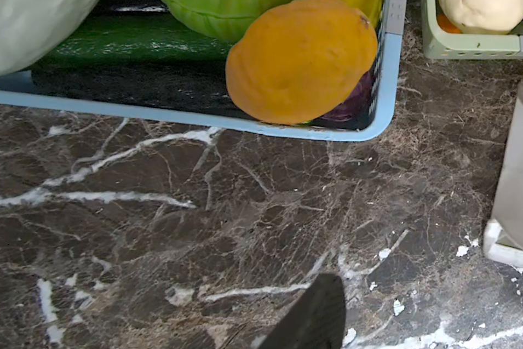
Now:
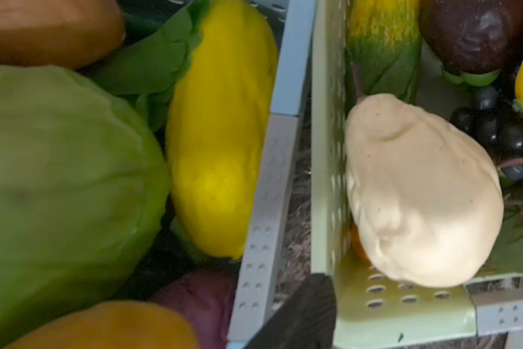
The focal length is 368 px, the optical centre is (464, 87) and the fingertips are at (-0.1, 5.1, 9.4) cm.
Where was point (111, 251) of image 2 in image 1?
out of view
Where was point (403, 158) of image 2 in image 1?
out of view
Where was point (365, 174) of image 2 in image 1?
out of view
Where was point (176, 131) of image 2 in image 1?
out of view
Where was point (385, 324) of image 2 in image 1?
[469, 36]
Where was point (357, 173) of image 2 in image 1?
out of view
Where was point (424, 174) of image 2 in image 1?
out of view
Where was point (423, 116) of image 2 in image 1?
out of view
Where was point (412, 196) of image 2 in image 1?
out of view
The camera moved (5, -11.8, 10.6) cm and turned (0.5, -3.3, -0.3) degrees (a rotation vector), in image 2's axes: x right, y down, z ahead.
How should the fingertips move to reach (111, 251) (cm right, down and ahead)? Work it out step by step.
In image 1: out of view, so can't triangulate
Depth by eye ≈ 13.5 cm
Right of the camera ≈ -13.0 cm
Down from the camera ≈ 5.6 cm
From the fingertips = (right, down, depth) − fingertips = (-13.0, 5.6, 13.5) − (-0.1, 5.1, 9.4) = (-12.9, 0.5, 4.1) cm
Between the fingers? no
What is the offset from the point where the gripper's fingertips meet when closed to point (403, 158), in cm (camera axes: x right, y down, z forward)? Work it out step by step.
In image 1: out of view, so can't triangulate
Depth by eye ≈ 15.3 cm
Right of the camera ≈ -2.5 cm
Down from the camera ≈ 2.7 cm
From the fingertips = (right, down, depth) − fingertips = (-2.5, 2.7, 15.3) − (-0.1, 5.1, 9.4) = (-2.4, -2.4, 5.9) cm
Between the fingers? no
